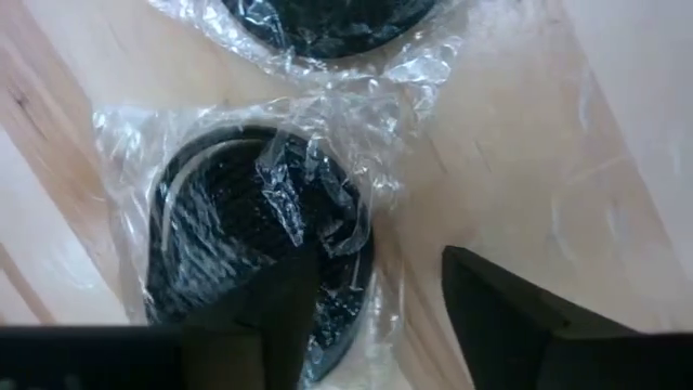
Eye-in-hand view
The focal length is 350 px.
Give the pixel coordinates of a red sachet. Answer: Not in frame
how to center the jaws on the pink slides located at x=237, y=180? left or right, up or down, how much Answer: No pink slides in this image
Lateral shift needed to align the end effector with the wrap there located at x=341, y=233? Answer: 12 mm left
